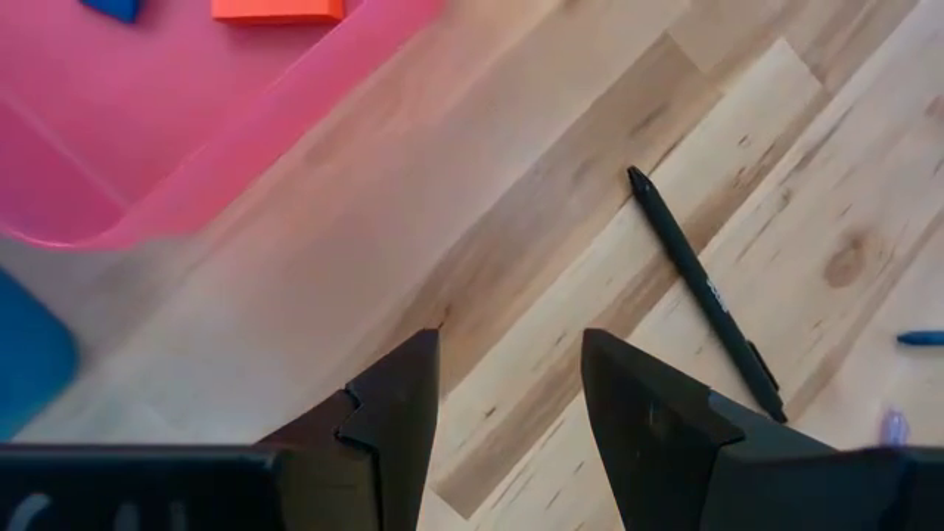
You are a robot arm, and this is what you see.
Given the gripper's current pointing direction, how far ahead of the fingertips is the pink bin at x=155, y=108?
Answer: Approx. 3.9 inches.
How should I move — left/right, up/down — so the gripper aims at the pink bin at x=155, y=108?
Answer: Slide 5.3 inches to the left and 2.0 inches up.
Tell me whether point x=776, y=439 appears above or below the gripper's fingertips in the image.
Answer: In the image, point x=776, y=439 is below the gripper's fingertips.
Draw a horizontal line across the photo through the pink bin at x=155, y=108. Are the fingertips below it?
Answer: Yes.
